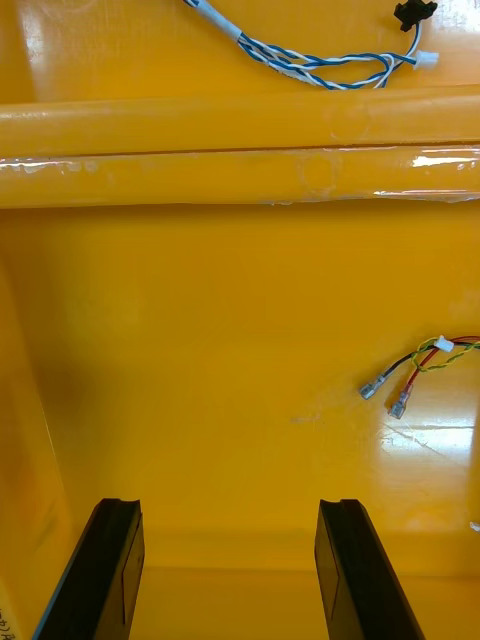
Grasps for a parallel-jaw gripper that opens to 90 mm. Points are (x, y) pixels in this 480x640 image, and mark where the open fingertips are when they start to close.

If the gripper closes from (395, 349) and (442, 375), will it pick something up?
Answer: No

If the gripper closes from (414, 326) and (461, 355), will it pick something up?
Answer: Yes

